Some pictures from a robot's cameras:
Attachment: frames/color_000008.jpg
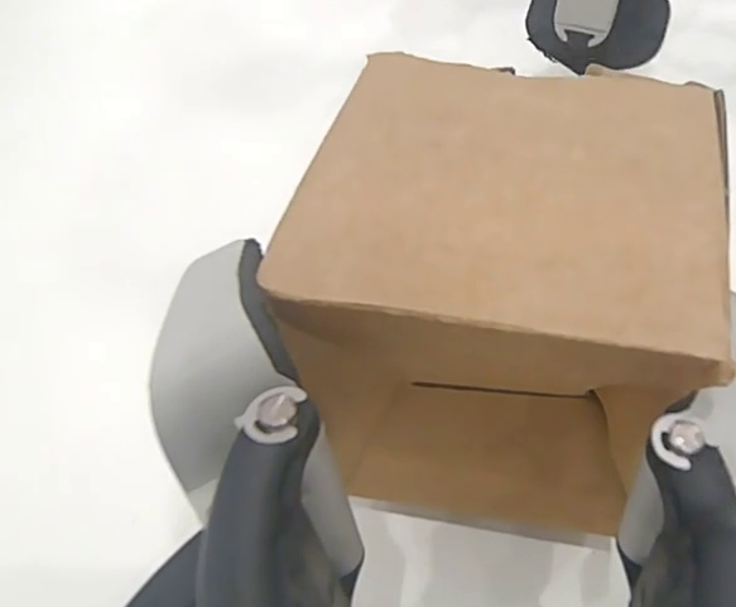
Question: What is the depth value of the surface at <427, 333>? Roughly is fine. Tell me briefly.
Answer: It's roughly 0.11 metres from the lens.

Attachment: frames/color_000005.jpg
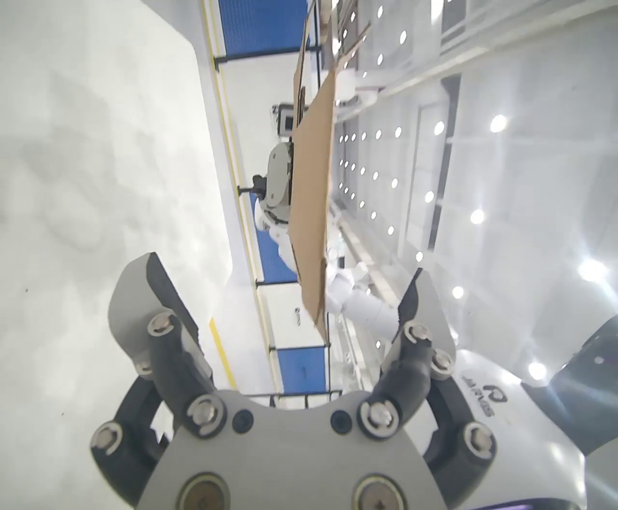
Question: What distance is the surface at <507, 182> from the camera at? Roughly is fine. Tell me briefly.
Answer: About 3.29 metres from the camera.

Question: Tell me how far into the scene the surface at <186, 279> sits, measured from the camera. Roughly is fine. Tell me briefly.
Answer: It's 0.44 metres away.

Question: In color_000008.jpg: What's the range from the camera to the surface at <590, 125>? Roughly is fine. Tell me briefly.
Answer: I'd say 0.12 metres.

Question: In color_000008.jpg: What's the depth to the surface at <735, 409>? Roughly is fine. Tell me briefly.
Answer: Close to 0.09 metres.

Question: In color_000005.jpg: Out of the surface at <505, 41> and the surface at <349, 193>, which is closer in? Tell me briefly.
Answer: The surface at <505, 41>, it seems.

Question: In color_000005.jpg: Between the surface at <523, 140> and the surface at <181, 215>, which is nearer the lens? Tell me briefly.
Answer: The surface at <181, 215> is closer to the camera.

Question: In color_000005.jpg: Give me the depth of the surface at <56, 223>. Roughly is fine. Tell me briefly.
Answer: Around 0.20 metres.

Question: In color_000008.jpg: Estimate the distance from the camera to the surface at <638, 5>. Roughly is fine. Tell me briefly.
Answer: Its depth is about 0.22 metres.

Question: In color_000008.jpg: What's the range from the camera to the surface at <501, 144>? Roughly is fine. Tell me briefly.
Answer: The depth is 0.13 metres.

